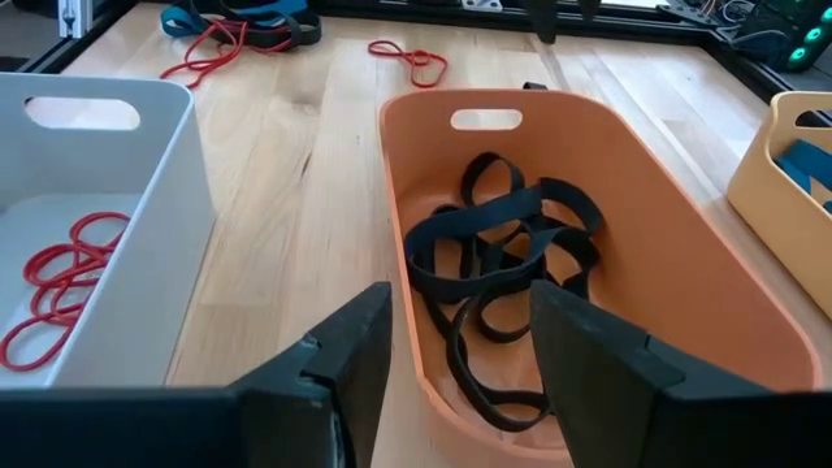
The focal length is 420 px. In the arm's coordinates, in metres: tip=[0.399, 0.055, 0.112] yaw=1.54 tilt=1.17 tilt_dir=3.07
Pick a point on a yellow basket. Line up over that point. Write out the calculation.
Yellow basket: at (787, 182)
Spot straight below the gripper: (435, 383)
Gap right in the image ≈ 0.237 m
Gap up in the image ≈ 0.155 m
Image right, in the arm's axes = (cos(yaw), sin(yaw)) = (cos(1.54), sin(1.54)) = (0.031, 1.000)
Image up, in the arm's axes = (-sin(yaw), cos(yaw)) = (-1.000, 0.031)
Move = gap right × image right + gap up × image up = 0.237 × (0.031, 1.000) + 0.155 × (-1.000, 0.031) = (-0.148, 0.242) m
Goal = tip + move = (0.399, 0.055) + (-0.148, 0.242) = (0.251, 0.297) m
Distance to move = √((-0.148)² + 0.242²) = 0.284 m
Lined up already (within 0.02 m)? 0.284 ≥ 0.02, so no
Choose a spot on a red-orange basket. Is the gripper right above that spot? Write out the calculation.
Red-orange basket: at (676, 247)
Spot straight below the gripper: (435, 383)
Gap right in the image ≈ 0.124 m
Gap up in the image ≈ 0.080 m
Image right, in the arm's axes = (cos(yaw), sin(yaw)) = (cos(1.54), sin(1.54)) = (0.031, 1.000)
Image up, in the arm's axes = (-sin(yaw), cos(yaw)) = (-1.000, 0.031)
Move = gap right × image right + gap up × image up = 0.124 × (0.031, 1.000) + 0.080 × (-1.000, 0.031) = (-0.076, 0.126) m
Goal = tip + move = (0.399, 0.055) + (-0.076, 0.126) = (0.323, 0.181) m
Distance to move = √((-0.076)² + 0.126²) = 0.147 m
Lined up (within 0.02 m)? 0.147 ≥ 0.02, so no
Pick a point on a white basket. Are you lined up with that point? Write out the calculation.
White basket: at (170, 195)
Spot straight below the gripper: (435, 383)
Gap right in the image ≈ -0.119 m
Gap up in the image ≈ 0.084 m
Image right, in the arm's axes = (cos(yaw), sin(yaw)) = (cos(1.54), sin(1.54)) = (0.031, 1.000)
Image up, in the arm's axes = (-sin(yaw), cos(yaw)) = (-1.000, 0.031)
Move = gap right × image right + gap up × image up = -0.119 × (0.031, 1.000) + 0.084 × (-1.000, 0.031) = (-0.088, -0.116) m
Goal = tip + move = (0.399, 0.055) + (-0.088, -0.116) = (0.311, -0.061) m
Distance to move = √((-0.088)² + (-0.116)²) = 0.146 m
Lined up (within 0.02 m)? 0.146 ≥ 0.02, so no
